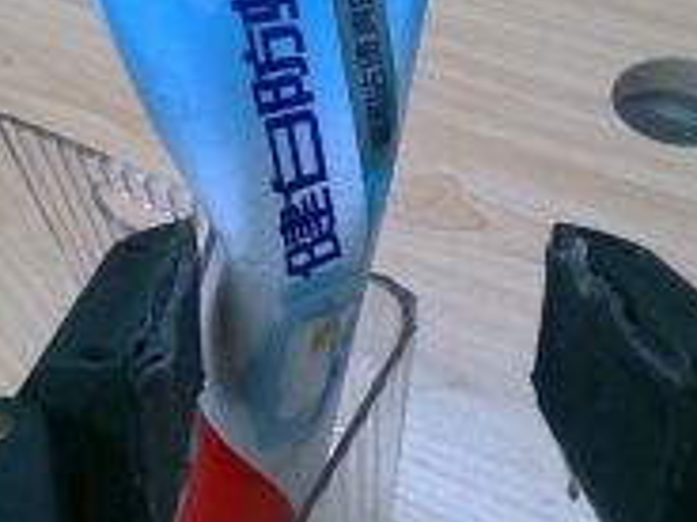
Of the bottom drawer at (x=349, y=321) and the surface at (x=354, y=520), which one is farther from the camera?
Not found.
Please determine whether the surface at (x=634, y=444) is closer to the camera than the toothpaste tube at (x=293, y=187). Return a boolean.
True
